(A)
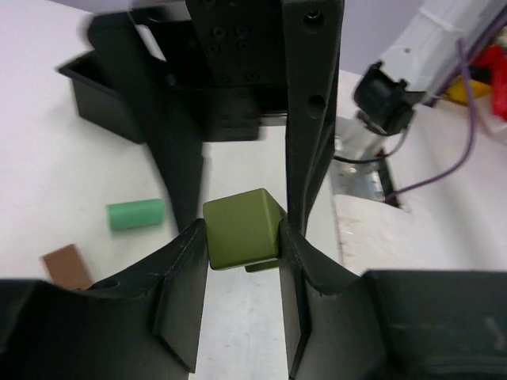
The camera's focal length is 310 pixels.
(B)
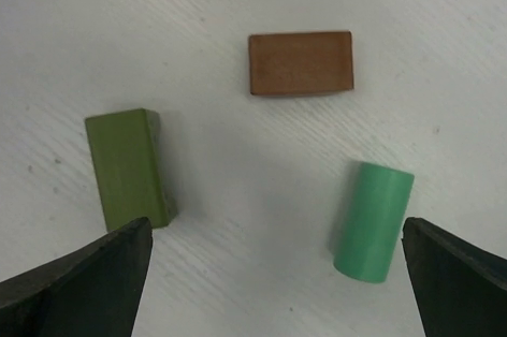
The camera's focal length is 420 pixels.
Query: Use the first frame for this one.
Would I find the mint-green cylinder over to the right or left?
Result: left
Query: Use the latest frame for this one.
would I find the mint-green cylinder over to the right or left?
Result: right
